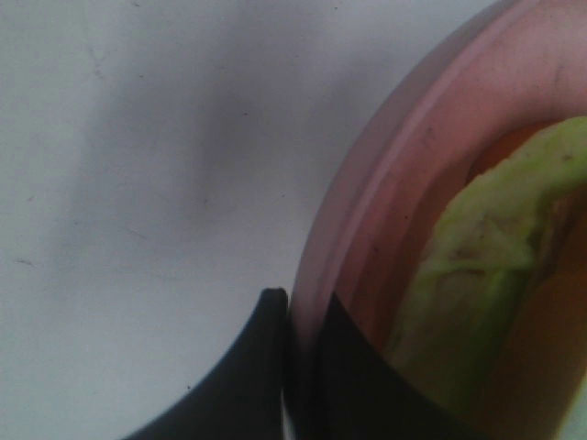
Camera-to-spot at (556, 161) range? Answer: approximately 11.7cm
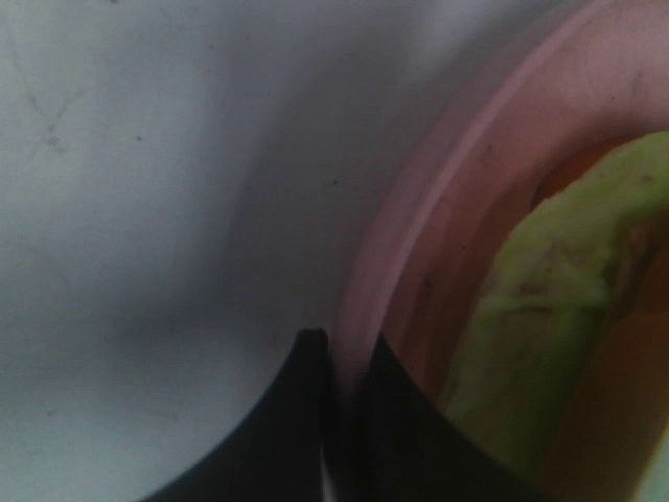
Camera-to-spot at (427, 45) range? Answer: approximately 13.9cm
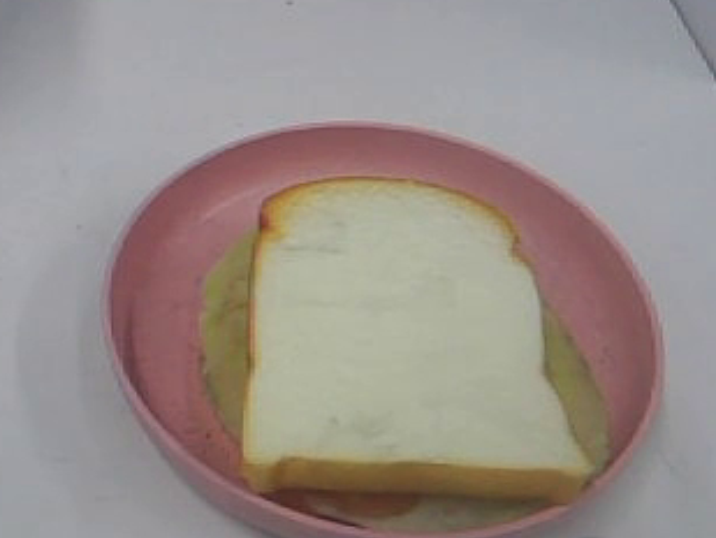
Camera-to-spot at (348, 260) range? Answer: approximately 42.6cm
